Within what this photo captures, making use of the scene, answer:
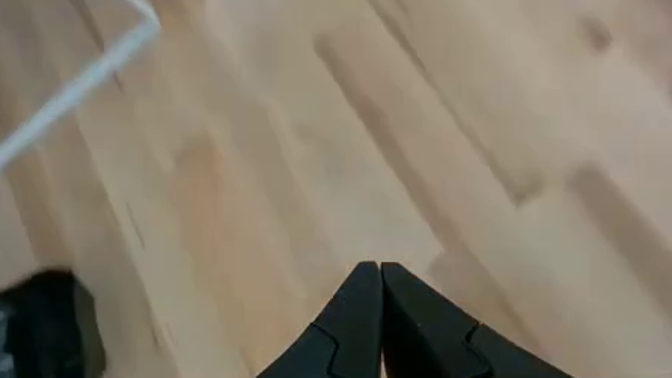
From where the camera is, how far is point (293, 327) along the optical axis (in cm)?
27.7

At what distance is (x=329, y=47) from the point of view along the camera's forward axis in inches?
12.00

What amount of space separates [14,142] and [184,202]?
17.3 cm

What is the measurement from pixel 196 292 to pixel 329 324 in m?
0.249

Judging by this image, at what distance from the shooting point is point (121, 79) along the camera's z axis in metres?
0.360

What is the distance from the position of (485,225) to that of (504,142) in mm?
45

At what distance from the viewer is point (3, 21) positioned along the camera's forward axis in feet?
1.378

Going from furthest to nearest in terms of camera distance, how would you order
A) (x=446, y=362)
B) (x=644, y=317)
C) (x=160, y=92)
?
(x=160, y=92)
(x=644, y=317)
(x=446, y=362)

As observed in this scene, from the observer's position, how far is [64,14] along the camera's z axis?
1.297ft

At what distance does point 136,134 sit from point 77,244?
8.8 cm

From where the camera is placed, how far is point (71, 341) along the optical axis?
0.950ft

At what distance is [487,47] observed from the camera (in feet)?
0.885

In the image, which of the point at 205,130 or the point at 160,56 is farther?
the point at 160,56

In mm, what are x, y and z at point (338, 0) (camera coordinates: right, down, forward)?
(2, -117, 309)

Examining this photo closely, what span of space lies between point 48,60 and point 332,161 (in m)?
0.261

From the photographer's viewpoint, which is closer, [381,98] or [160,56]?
[381,98]

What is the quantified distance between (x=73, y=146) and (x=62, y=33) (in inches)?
3.87

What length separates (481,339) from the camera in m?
0.069

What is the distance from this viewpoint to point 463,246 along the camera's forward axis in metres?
0.253

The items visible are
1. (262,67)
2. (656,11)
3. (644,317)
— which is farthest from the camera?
(262,67)

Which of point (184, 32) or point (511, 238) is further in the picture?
point (184, 32)

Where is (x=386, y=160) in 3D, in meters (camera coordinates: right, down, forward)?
(0.029, -0.016, 0.277)

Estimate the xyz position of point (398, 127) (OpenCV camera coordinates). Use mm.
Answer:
(36, -35, 279)
